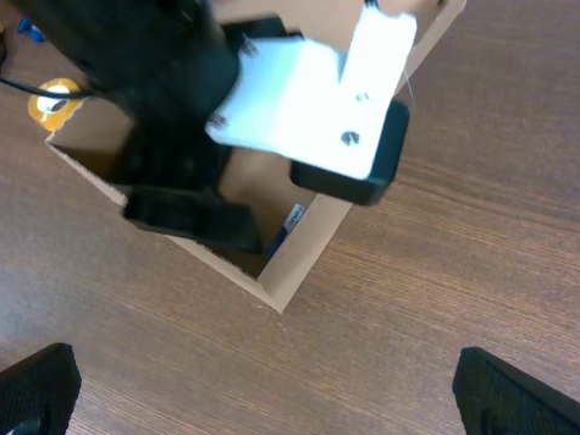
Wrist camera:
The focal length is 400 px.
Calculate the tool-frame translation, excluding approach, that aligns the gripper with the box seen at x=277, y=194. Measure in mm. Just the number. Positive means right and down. 7, 55
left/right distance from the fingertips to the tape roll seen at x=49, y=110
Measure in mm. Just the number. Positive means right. -225
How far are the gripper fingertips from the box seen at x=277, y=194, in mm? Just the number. 260
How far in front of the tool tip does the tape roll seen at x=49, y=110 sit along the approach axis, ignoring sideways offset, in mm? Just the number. 338
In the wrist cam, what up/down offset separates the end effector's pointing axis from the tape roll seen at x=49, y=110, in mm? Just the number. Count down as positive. -5
